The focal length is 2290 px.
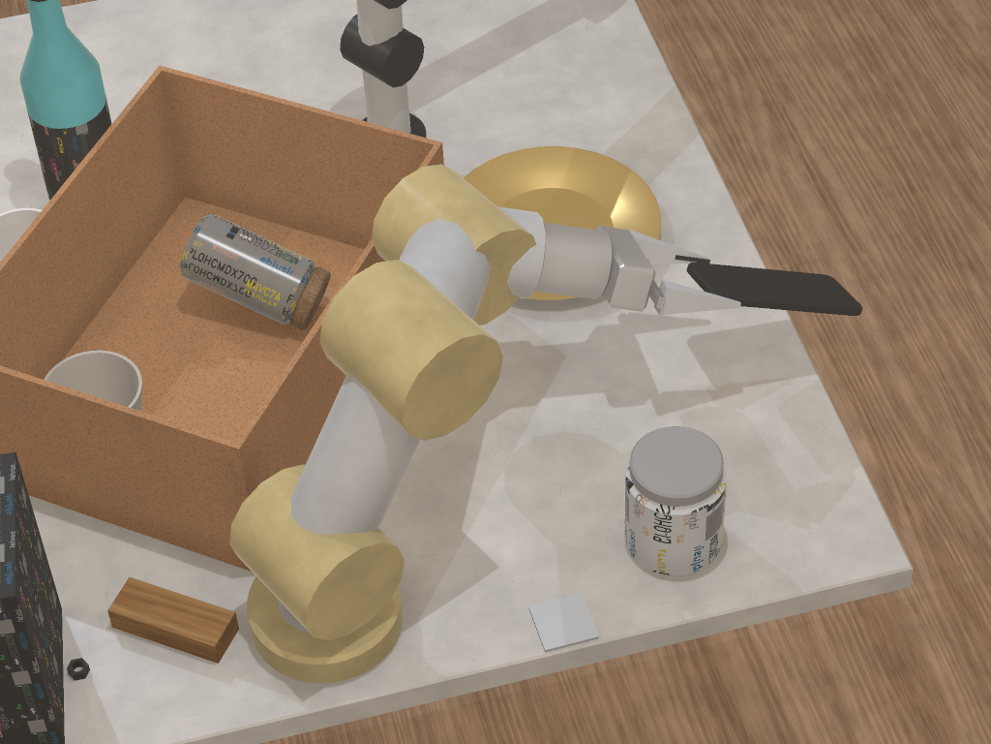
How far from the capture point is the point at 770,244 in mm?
3588

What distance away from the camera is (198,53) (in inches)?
97.46

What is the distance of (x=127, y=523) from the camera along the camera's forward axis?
2.031 metres

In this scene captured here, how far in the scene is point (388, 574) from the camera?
1.877 meters

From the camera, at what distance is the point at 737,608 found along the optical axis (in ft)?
6.420

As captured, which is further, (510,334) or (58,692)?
(510,334)

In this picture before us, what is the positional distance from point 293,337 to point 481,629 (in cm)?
38.8

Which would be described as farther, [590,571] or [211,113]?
[211,113]

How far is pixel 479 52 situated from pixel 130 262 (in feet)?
1.530

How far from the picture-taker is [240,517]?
1877 millimetres

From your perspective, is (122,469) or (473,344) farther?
(122,469)

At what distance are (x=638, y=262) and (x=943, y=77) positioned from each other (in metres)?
1.984

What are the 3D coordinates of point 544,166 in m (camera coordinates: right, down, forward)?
(0.050, -0.208, 2.319)

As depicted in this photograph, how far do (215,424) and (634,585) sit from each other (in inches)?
16.73

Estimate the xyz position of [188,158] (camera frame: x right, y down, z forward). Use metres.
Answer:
(-0.305, -0.212, 2.274)

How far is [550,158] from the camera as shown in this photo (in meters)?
2.322

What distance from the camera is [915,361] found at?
341.1cm
